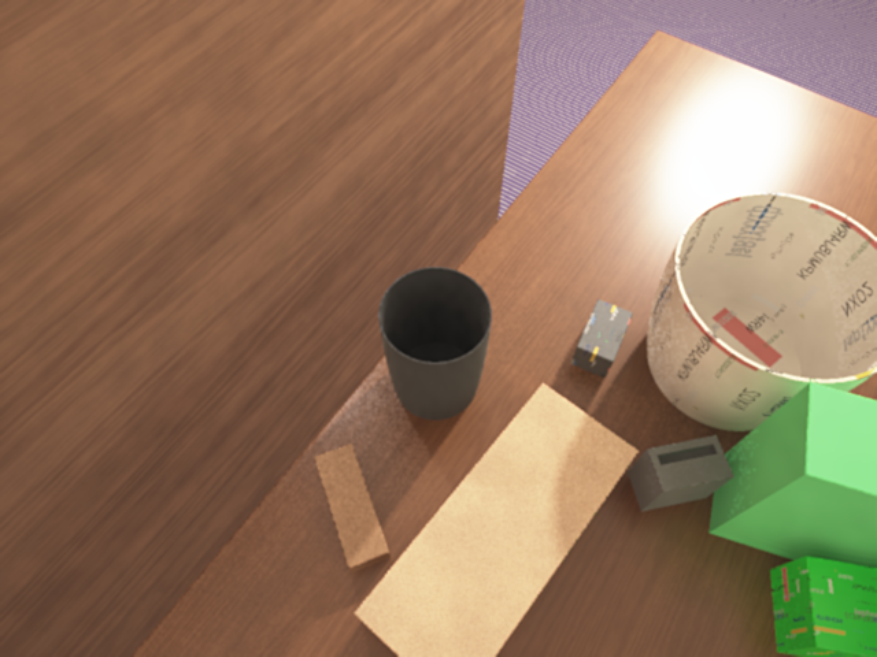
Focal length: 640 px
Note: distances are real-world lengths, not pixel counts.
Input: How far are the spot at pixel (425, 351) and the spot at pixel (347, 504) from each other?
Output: 0.17 m
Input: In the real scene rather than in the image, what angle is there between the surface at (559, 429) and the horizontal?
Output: 0 deg
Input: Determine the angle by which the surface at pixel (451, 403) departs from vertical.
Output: 3 deg
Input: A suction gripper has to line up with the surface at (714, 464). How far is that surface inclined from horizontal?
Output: 0 deg
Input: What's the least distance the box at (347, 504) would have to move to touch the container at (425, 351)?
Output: 0.06 m
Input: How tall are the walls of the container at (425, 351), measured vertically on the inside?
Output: 0.12 m
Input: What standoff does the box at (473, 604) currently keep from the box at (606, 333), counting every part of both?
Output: 0.06 m
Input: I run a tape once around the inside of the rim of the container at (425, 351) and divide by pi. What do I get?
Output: 0.09 m
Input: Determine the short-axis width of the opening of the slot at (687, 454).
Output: 0.01 m
